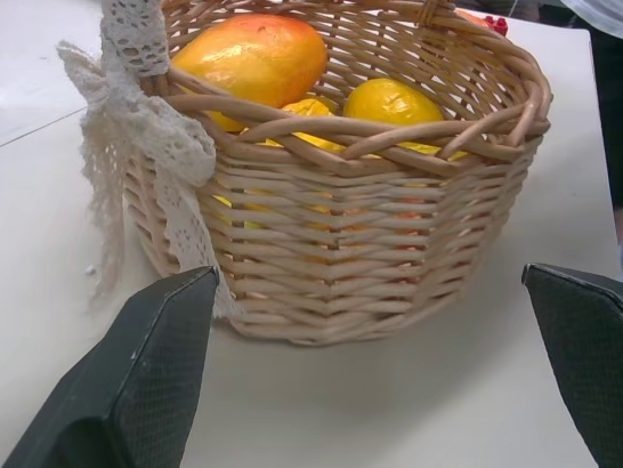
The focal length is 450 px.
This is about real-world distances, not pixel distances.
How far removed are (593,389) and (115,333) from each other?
0.260 feet

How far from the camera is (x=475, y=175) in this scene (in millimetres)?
145

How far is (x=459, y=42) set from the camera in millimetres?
248

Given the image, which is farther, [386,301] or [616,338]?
[386,301]

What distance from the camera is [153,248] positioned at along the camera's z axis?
0.199 metres

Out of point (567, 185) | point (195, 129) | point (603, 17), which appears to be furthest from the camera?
point (603, 17)

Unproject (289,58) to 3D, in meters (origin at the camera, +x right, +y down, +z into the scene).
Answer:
(-0.011, -0.086, 0.223)

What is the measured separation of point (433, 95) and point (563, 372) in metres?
0.218

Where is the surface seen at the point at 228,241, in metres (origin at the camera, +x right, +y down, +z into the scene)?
(-0.028, 0.003, 0.154)

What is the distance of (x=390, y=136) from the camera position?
123mm

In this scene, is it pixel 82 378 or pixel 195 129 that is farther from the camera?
pixel 195 129

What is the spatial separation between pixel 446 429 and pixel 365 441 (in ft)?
0.113

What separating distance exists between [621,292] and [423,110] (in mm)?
193

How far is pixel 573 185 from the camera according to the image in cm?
34.7

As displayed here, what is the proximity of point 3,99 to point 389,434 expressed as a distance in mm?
414

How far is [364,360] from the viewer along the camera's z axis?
0.200m

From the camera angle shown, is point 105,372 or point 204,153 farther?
point 204,153

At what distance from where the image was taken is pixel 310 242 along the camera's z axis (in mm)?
155

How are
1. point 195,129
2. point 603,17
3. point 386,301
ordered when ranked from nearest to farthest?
1. point 195,129
2. point 386,301
3. point 603,17

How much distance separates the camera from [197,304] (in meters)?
0.088

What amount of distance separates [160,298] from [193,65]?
15.3 centimetres

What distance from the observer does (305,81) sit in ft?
0.790

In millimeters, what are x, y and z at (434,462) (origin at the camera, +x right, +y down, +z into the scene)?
(47, 88, 168)
